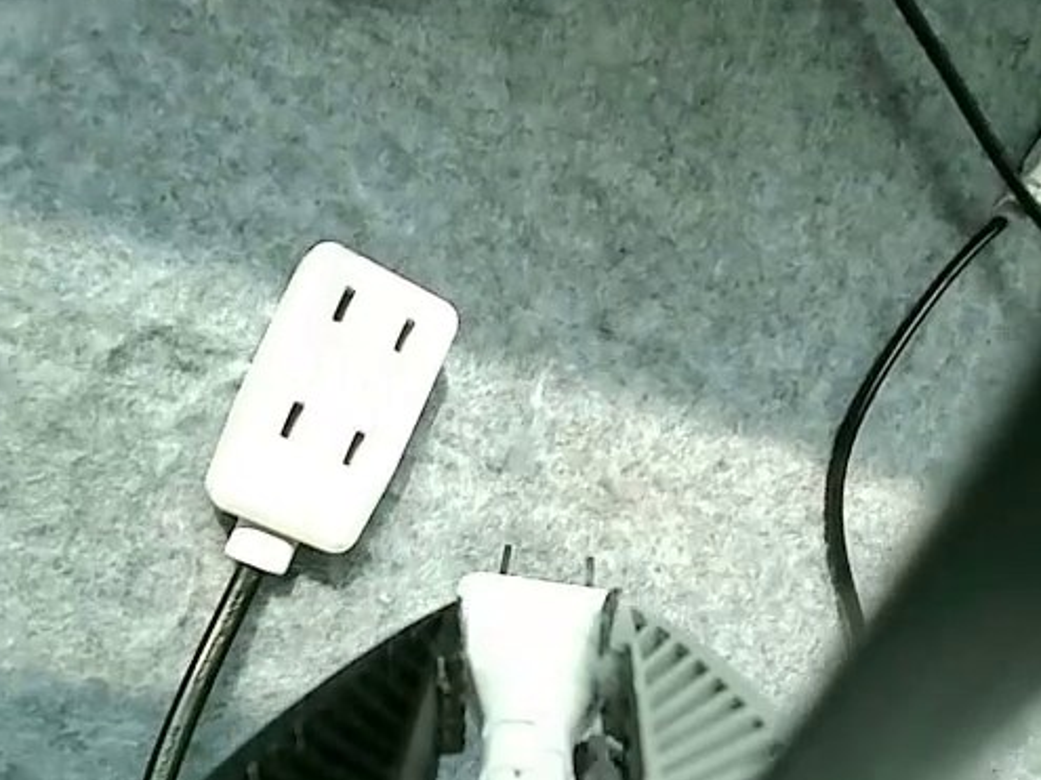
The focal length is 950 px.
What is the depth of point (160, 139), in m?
0.173
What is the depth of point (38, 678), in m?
0.173
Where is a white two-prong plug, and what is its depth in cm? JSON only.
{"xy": [528, 669], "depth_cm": 12.9}
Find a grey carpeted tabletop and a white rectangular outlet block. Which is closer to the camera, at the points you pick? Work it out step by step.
Grey carpeted tabletop: pixel (749, 259), depth ≈ 22.5 cm
White rectangular outlet block: pixel (331, 400), depth ≈ 19.0 cm
Depths: 19.0 < 22.5
Answer: white rectangular outlet block
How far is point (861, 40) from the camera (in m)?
0.231
